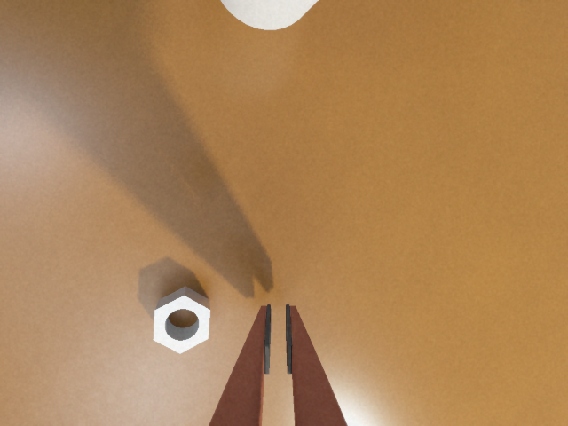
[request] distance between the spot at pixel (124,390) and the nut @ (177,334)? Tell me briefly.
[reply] About 43 millimeters apart.
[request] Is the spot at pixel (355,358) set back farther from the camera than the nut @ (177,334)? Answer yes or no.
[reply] yes
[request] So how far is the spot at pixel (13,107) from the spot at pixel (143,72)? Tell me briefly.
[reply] Around 57 millimeters, point to point.
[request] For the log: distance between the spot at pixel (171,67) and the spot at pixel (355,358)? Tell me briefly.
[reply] roughly 190 millimeters
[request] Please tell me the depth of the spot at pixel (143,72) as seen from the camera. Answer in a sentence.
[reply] I'd estimate 155 millimeters.
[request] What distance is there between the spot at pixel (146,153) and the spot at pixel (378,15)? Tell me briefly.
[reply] About 142 millimeters apart.
